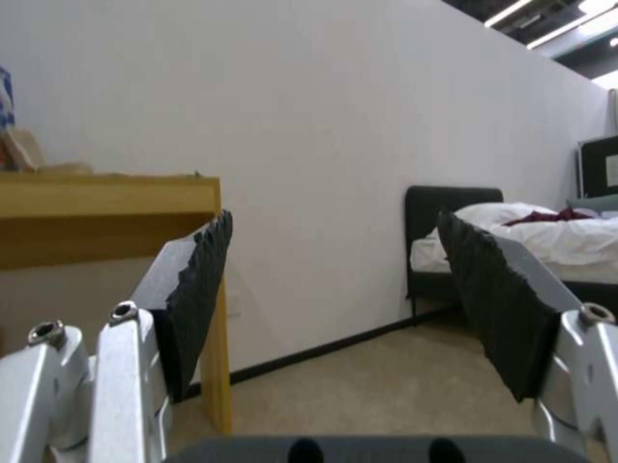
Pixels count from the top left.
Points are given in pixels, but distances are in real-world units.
- pixel (272, 286) ↔ pixel (399, 45) distance: 1.8 meters.
- camera range gap pixel (272, 286) over pixel (350, 397): 0.4 meters.
- pixel (424, 187) camera range: 2.5 meters.
- d(pixel (546, 157), pixel (550, 236)): 2.8 meters.
- estimated depth of pixel (69, 111): 1.4 meters.
- camera depth of pixel (399, 45): 2.5 meters.
- extra camera distance pixel (546, 157) compared to pixel (550, 236): 2.2 meters.
